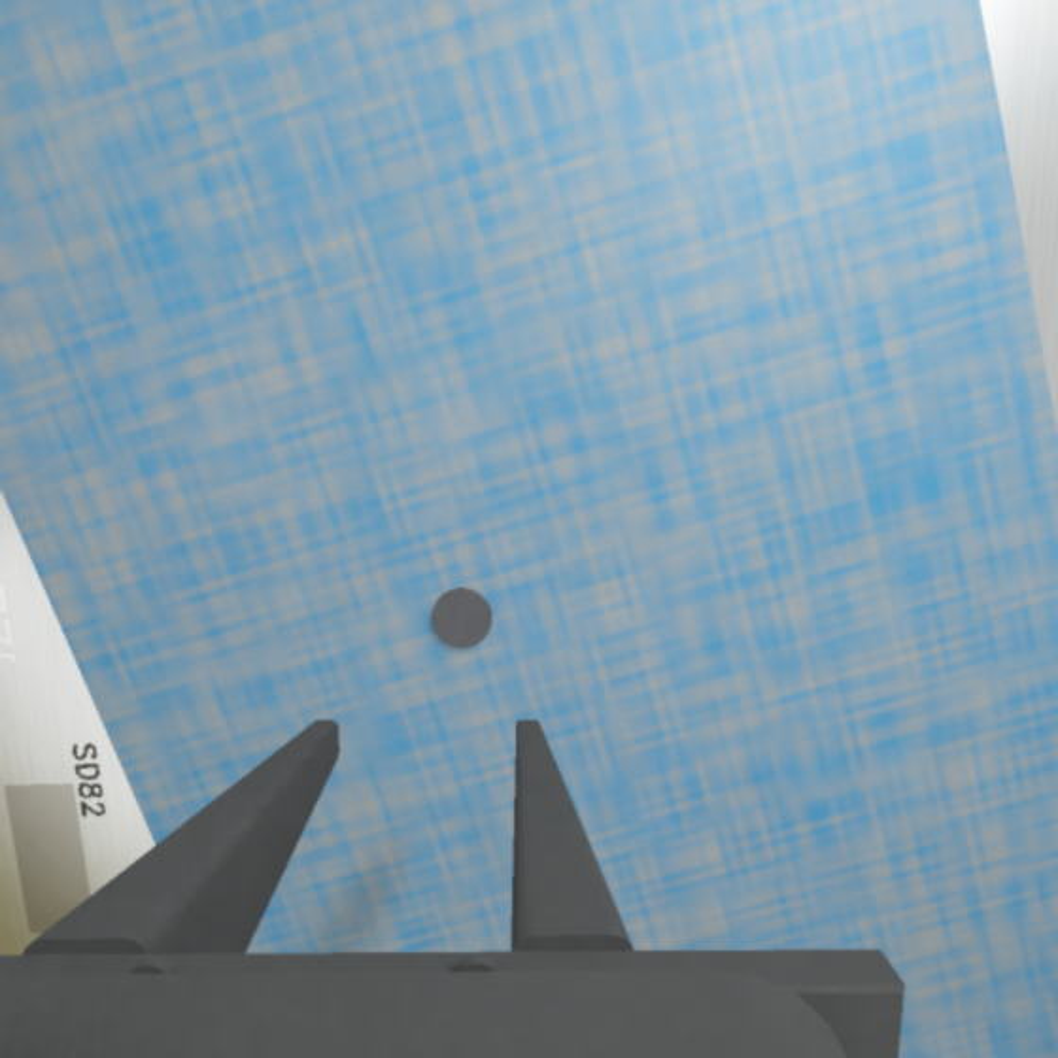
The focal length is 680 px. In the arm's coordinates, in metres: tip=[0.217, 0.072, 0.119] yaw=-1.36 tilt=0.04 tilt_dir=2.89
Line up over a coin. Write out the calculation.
Coin: at (461, 618)
Spot straight below the gripper: (461, 634)
Gap right in the image ~ 0.001 m
Gap up in the image ~ 0.006 m
Image right, in the arm's axes = (cos(yaw), sin(yaw)) = (cos(-1.36), sin(-1.36)) = (0.209, -0.978)
Image up, in the arm's axes = (-sin(yaw), cos(yaw)) = (0.978, 0.209)
Move = gap right * image right + gap up * image up = 0.001 * (0.209, -0.978) + 0.006 * (0.978, 0.209) = (0.006, 0.000) m
Target = tip + move = (0.217, 0.072) + (0.006, 0.000) = (0.223, 0.072) m
Distance to move = sqrt(0.006**2 + 0.000**2) = 0.006 m
Lined up before the move (within 0.02 m)? 0.006 < 0.02, so yes
